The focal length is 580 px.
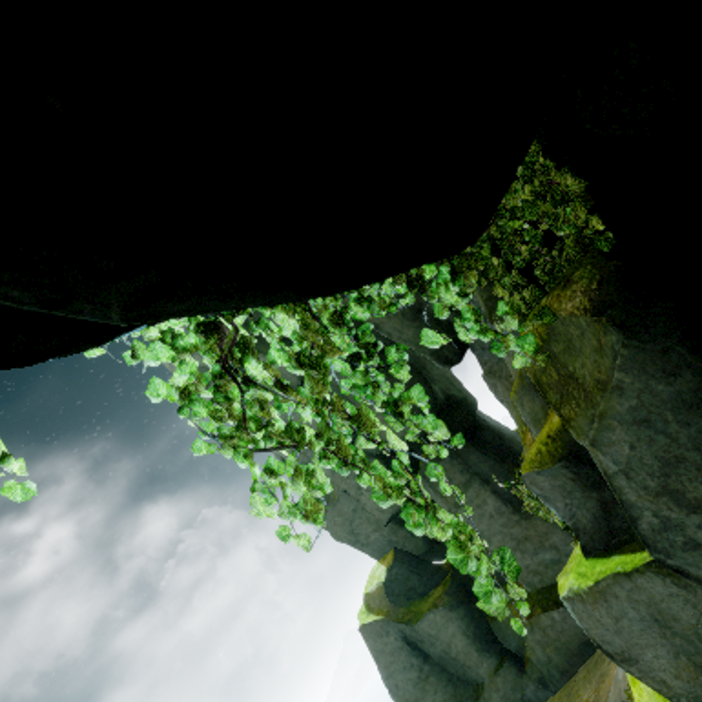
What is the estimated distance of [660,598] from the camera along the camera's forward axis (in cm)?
459

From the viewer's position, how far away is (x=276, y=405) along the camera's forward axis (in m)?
4.03

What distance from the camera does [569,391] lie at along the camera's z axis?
4.76 meters

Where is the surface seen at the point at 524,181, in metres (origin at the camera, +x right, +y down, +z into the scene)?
(1.76, -1.71, 5.84)

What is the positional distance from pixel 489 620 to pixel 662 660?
13496mm

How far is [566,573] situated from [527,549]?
10498mm

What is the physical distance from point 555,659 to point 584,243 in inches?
521

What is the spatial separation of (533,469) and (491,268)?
2060mm

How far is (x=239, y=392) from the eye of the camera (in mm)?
3861

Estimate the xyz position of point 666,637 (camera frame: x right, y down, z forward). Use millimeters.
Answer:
(2765, 2521, 4683)

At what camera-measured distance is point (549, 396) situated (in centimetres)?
497

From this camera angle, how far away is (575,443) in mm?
5150

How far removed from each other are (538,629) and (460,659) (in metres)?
3.23

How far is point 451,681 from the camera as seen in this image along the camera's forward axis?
1712cm

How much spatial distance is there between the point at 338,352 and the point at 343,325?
17.9 inches

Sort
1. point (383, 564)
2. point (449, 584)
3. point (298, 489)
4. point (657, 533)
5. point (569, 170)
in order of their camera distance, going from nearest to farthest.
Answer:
point (298, 489)
point (657, 533)
point (569, 170)
point (449, 584)
point (383, 564)

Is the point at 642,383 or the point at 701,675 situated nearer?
the point at 642,383

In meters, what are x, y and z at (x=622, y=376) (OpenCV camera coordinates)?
(2.04, 0.19, 4.15)

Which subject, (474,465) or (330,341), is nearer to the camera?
(330,341)

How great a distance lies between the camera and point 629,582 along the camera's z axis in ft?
15.8

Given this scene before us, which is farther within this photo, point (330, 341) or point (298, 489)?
point (330, 341)

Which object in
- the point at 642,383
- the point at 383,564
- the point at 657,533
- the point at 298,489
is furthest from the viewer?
the point at 383,564

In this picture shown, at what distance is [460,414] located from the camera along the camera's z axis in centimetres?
1773
